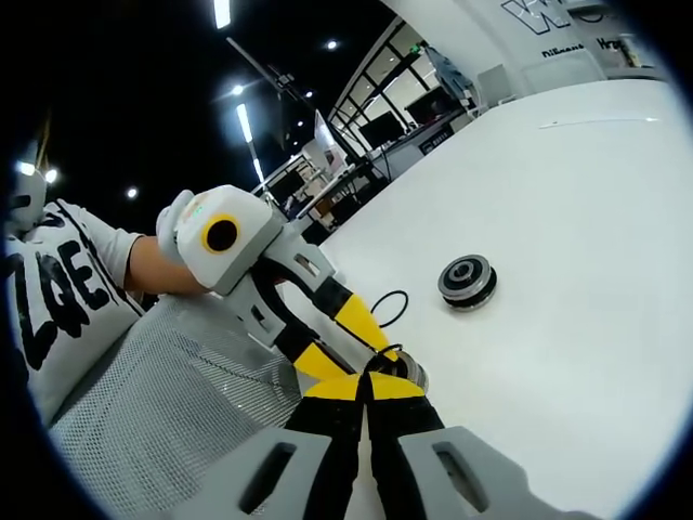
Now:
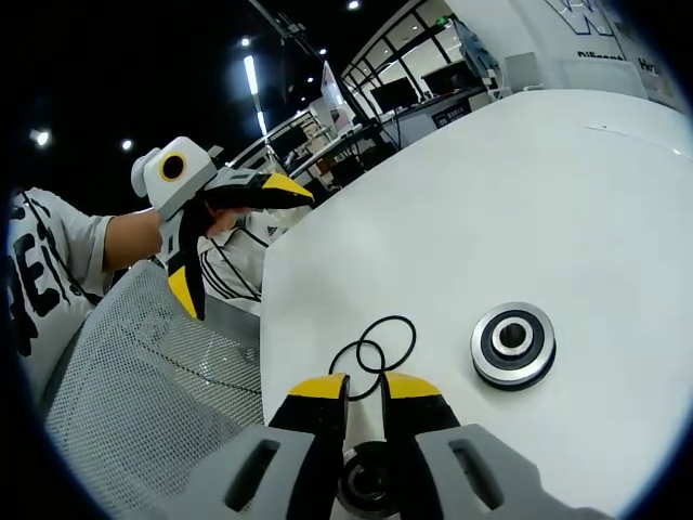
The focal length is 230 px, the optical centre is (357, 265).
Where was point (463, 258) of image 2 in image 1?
[436, 248]
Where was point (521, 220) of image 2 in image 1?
[477, 214]
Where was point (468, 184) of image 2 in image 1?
[441, 199]
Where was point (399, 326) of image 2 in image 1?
[395, 298]
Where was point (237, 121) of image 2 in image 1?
[235, 169]
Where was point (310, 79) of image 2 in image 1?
[300, 123]
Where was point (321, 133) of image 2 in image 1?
[316, 176]
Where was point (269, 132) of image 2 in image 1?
[266, 179]
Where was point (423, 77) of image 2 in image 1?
[406, 108]
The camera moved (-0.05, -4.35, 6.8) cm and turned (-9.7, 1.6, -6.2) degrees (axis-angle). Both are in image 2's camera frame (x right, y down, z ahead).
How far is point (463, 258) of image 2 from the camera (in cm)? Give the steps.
In image 1: (436, 248)
Lens distortion: too large to triangulate
Estimated depth ≈ 16.3 cm
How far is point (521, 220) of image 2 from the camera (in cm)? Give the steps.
In image 1: (477, 214)
Lens distortion: too large to triangulate
Estimated depth ≈ 15.3 cm
